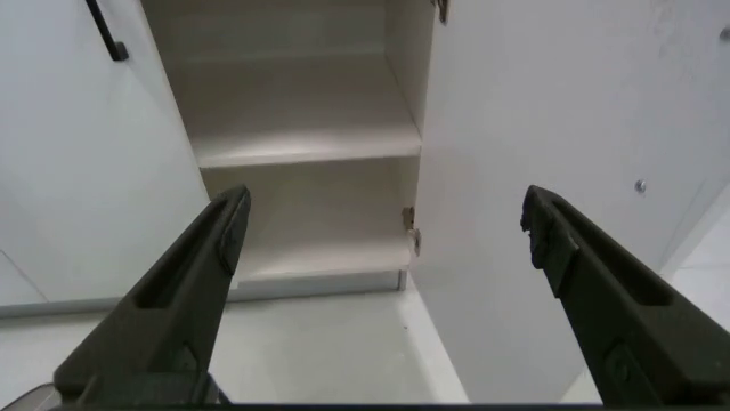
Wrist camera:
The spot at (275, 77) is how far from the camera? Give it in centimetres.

Estimated at 81.3 centimetres.

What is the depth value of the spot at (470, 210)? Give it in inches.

Maybe 18.4 inches.

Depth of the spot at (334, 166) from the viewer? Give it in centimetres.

Close to 95.5 centimetres.

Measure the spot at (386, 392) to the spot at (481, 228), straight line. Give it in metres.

~0.413 metres

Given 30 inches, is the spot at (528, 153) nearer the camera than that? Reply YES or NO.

YES

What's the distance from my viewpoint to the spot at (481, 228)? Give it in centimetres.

Looks like 44.5 centimetres.

